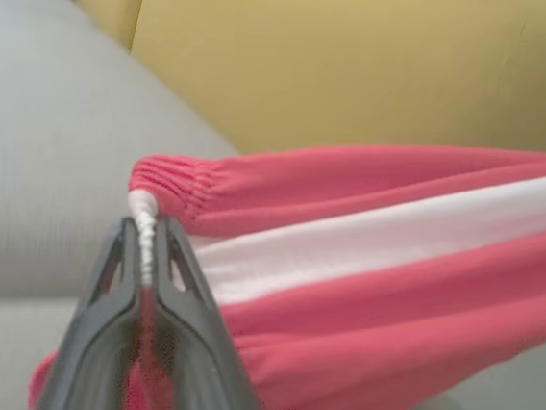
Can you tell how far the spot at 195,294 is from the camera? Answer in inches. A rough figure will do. Approx. 3 in.
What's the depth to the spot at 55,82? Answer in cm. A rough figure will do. Approx. 68 cm.
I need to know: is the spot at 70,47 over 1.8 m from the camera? Nope.
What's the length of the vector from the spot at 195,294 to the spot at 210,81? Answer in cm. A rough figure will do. Approx. 94 cm.
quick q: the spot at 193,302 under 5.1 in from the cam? Yep.
